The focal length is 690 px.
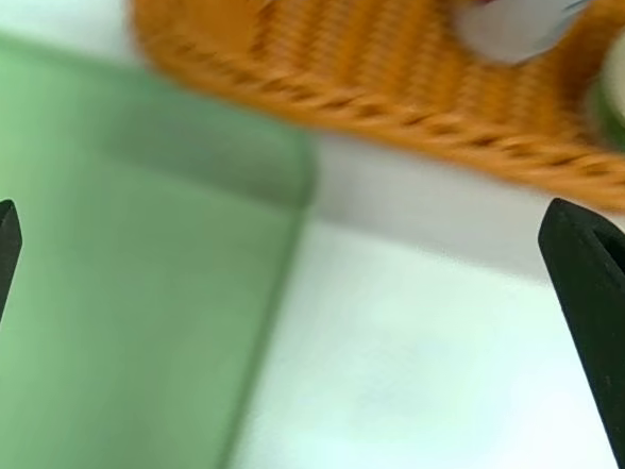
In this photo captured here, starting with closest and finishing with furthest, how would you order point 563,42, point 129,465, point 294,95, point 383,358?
point 294,95
point 129,465
point 383,358
point 563,42

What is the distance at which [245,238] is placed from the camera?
1.039 feet

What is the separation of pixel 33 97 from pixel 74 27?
1.78 inches

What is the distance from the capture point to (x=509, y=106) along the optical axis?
1.090 ft

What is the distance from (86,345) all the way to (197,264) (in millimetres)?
61

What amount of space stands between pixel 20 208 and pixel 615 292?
27.1 cm

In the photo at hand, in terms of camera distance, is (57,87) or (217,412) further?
(57,87)

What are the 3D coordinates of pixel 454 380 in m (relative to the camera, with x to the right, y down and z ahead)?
(0.060, 0.063, 0.309)

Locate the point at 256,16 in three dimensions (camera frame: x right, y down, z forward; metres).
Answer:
(-0.028, -0.103, 0.331)

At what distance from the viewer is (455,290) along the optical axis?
323mm

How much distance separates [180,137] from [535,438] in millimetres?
207

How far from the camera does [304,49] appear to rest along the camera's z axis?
1.082 feet

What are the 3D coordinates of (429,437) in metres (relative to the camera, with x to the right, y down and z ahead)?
(0.048, 0.086, 0.300)

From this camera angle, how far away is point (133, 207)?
1.035 ft

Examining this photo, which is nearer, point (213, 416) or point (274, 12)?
point (213, 416)

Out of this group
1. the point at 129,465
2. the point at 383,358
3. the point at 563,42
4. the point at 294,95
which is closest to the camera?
the point at 294,95

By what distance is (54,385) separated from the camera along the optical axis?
284 millimetres

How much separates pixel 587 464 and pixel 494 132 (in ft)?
0.500

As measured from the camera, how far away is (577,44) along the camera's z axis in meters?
0.347

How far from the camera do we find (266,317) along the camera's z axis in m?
0.306

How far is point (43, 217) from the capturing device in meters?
0.309

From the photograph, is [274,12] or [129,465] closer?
[129,465]

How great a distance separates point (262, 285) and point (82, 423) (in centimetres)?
9.8
